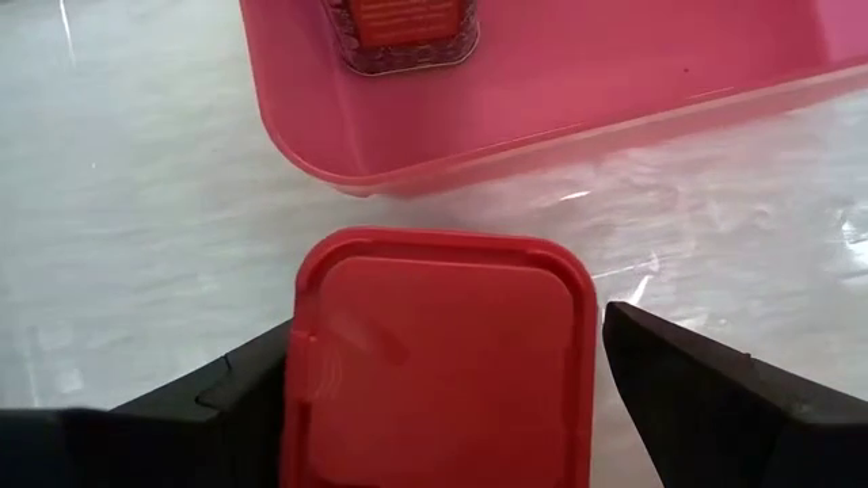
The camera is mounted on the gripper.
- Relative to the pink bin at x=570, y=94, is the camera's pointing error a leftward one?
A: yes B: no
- A: yes
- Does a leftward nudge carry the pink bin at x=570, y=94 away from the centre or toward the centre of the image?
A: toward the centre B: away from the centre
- A: toward the centre
